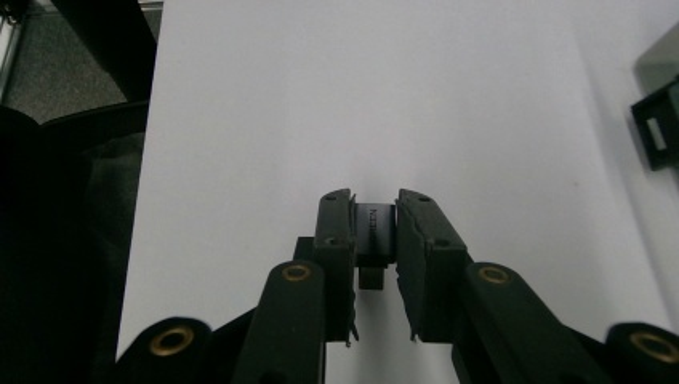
Input: Along the viewing direction, how far away is pixel (40, 365) in centimeters?
Output: 16.1
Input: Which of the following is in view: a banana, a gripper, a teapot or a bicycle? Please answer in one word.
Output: Gripper
Input: What depth does the camera see the small dark block at (377, 232) at in centimeters?
Output: 9.4
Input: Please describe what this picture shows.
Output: A dark two-fingered robotic gripper holds a small grey and black object above a plain, pale surface.
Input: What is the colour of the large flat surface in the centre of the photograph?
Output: White or pale grey
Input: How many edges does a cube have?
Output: Twelve edges
